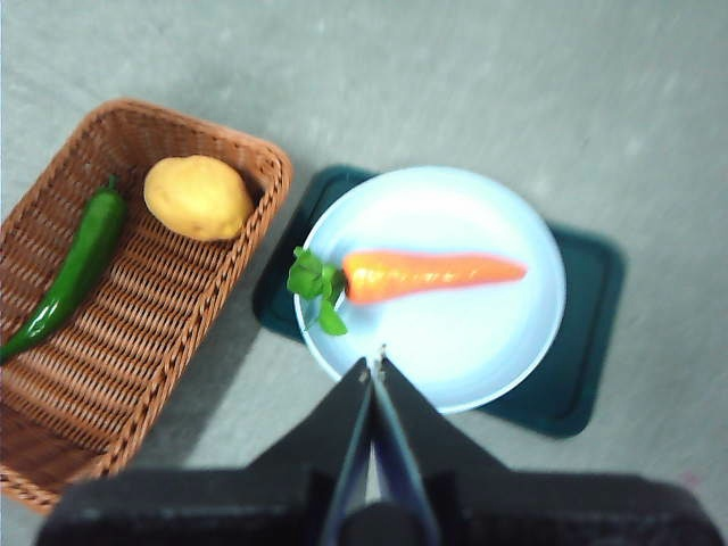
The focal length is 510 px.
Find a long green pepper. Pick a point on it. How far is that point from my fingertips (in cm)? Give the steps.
Where the fingertips would meet: at (377, 394), depth ≈ 12.3 cm
Long green pepper: at (72, 274), depth ≈ 39.3 cm
Ahead = object depth − fingertip depth = 39.3 − 12.3 = 27.0 cm
Right of the fingertips ≈ -23.0 cm
Down from the fingertips ≈ -2.7 cm
Straight-line distance = √(ahead² + right² + down²) = √(27.0² + (-23.0)² + (-2.7)²) = 35.6 cm
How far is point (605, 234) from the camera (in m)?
0.418
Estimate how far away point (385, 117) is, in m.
0.489
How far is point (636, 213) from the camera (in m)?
0.425
